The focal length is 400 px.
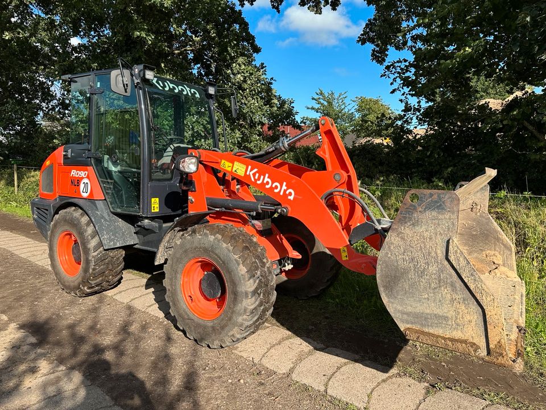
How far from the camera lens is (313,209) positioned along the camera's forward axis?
3.04 meters

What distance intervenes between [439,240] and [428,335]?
1.81 feet

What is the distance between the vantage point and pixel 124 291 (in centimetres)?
461

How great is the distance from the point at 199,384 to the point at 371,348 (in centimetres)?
142

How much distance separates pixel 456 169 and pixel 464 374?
682 cm

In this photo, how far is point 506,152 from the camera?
26.3ft

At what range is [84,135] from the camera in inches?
185

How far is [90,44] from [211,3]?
3.34m

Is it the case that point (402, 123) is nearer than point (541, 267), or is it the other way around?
point (541, 267)

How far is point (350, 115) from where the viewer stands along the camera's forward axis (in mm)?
35156

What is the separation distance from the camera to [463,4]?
556 centimetres

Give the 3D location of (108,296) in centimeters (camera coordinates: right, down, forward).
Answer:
(-187, 104, 449)

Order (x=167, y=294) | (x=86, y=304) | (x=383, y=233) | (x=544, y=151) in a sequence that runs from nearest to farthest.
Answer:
(x=383, y=233) → (x=167, y=294) → (x=86, y=304) → (x=544, y=151)

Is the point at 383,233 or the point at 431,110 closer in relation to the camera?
the point at 383,233

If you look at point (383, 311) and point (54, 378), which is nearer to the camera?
point (54, 378)

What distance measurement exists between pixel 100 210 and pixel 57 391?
2.09 m

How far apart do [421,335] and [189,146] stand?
316cm

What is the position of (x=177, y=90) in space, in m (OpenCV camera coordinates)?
(-1.06, -1.26, 4.37)

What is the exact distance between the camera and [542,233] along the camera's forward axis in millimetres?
4285

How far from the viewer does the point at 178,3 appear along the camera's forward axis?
9.55m

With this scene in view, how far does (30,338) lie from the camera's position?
3.47 metres

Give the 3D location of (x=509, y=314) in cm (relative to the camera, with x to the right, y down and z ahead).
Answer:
(144, 67, 241)

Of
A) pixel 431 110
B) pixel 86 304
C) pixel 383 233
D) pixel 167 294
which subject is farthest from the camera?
pixel 431 110
